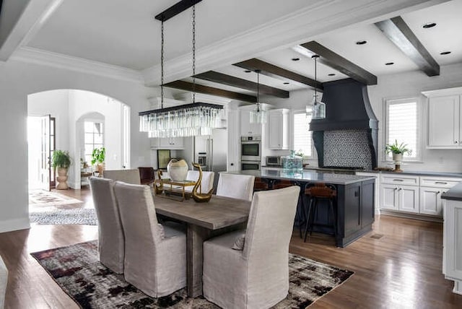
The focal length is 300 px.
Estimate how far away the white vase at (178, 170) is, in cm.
317.0
